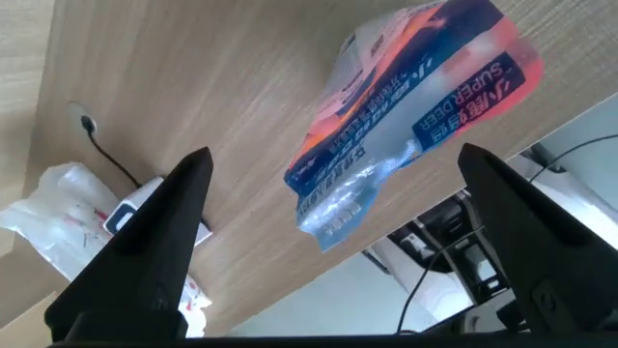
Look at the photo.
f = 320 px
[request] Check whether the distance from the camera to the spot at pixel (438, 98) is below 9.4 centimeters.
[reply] No.
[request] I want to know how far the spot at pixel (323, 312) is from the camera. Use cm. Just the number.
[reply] 156.0
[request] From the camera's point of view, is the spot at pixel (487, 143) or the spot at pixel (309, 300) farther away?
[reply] spot at pixel (309, 300)
